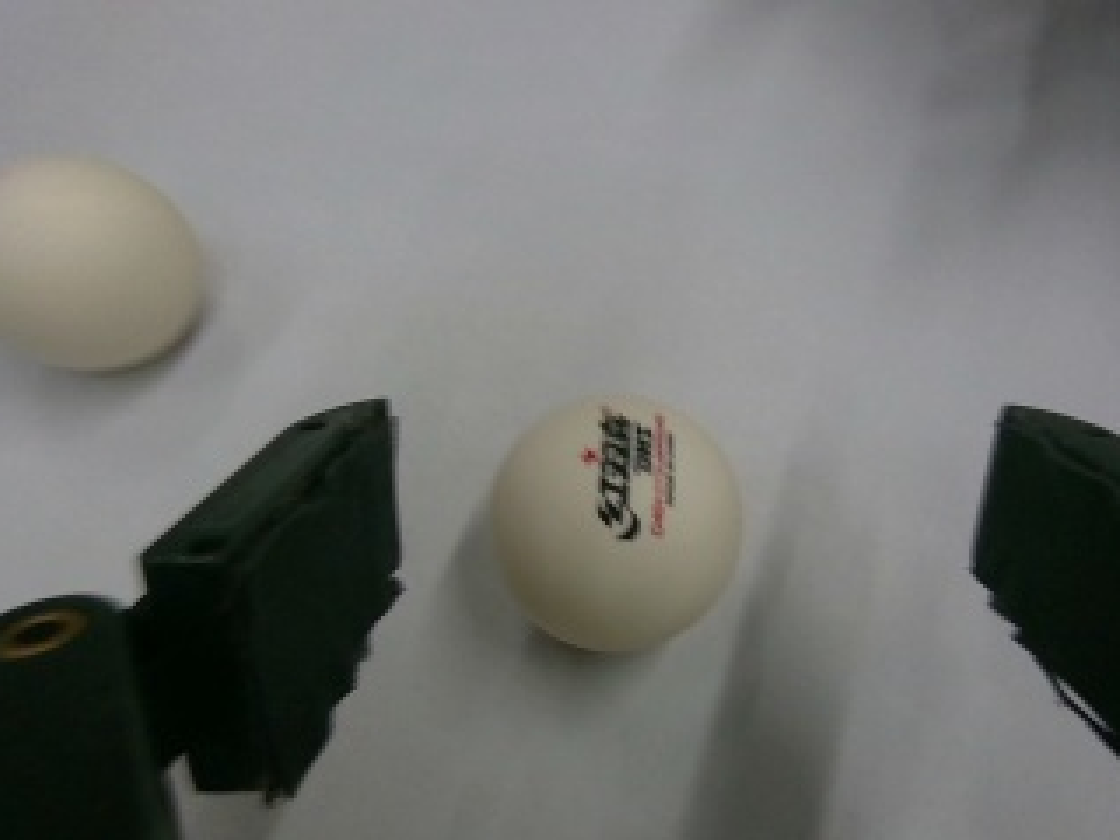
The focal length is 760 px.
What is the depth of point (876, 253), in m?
0.179
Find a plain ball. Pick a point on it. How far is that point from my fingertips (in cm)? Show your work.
Where the fingertips would meet: pixel (684, 471), depth ≈ 11.4 cm
Plain ball: pixel (75, 264), depth ≈ 13.1 cm
Ahead = object depth − fingertip depth = 13.1 − 11.4 = 1.7 cm
Right of the fingertips ≈ -10.4 cm
Down from the fingertips ≈ -3.5 cm
Total distance = √(ahead² + right² + down²) = √(1.7² + (-10.4)² + (-3.5)²) = 11.1 cm
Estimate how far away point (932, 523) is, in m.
0.146
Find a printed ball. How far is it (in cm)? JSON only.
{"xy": [614, 523], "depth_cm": 10.3}
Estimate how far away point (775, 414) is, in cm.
15.7
